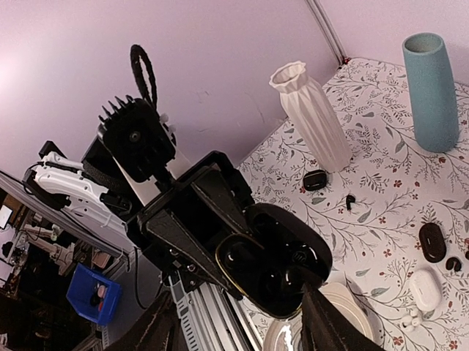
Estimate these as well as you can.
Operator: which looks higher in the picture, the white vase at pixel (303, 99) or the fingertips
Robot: The white vase at pixel (303, 99)
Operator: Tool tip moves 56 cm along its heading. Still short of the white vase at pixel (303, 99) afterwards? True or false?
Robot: False
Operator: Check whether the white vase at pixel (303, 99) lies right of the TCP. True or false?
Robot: True
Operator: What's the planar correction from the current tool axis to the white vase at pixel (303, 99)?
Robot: 11.2 cm to the right / 3.4 cm up
